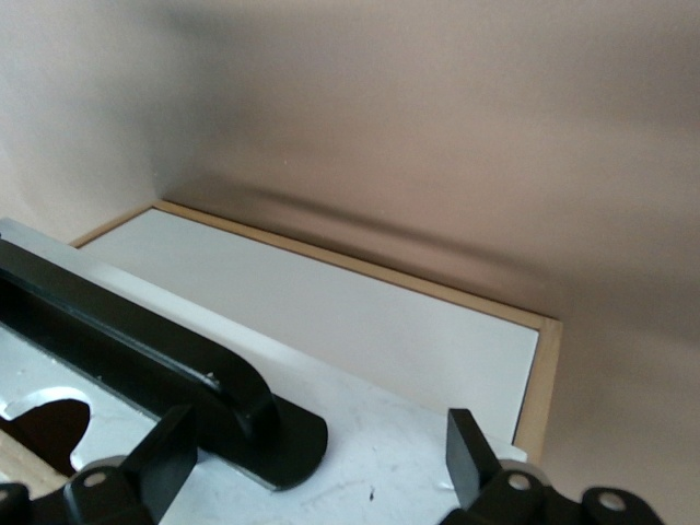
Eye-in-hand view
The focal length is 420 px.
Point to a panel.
(416, 461)
